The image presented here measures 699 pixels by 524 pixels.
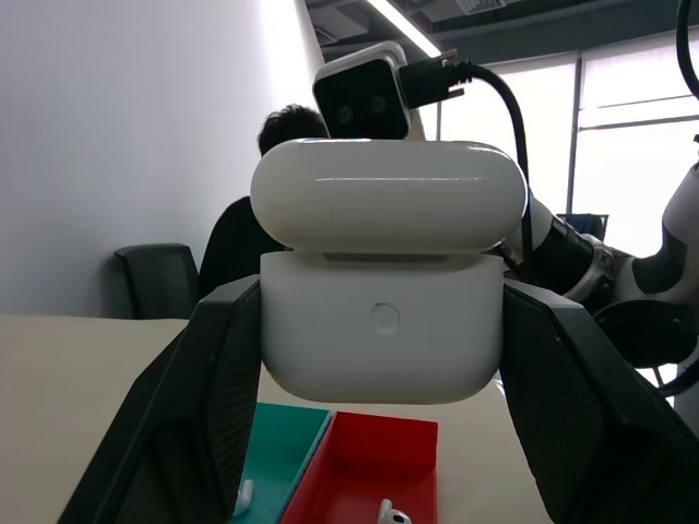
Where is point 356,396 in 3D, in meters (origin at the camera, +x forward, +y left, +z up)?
(0.088, -0.002, -0.027)

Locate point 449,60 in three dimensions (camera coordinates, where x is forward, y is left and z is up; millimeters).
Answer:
(210, -49, 100)

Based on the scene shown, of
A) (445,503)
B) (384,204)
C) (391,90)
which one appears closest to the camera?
(384,204)

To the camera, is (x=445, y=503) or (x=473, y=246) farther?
(x=445, y=503)

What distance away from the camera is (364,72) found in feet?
0.705

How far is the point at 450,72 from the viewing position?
211 mm

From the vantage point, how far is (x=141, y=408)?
0.061m

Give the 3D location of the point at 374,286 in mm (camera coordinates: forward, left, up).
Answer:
(86, -5, -5)

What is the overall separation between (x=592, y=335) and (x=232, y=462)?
6.2cm

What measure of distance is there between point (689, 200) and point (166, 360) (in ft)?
1.080

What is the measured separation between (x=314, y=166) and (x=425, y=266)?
3.0 centimetres

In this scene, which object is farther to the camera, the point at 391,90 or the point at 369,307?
the point at 391,90

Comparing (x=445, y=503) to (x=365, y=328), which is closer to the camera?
(x=365, y=328)

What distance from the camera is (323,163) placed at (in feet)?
0.261

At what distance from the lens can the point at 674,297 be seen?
0.918 feet

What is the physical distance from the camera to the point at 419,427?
34.3cm

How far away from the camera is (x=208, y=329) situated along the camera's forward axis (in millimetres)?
72

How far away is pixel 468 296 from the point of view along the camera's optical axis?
3.34 inches

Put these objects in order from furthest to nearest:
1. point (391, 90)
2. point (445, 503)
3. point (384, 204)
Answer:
point (445, 503)
point (391, 90)
point (384, 204)

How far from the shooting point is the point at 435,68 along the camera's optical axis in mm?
212

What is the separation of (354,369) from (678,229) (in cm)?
29.3

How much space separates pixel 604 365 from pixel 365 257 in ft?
0.150
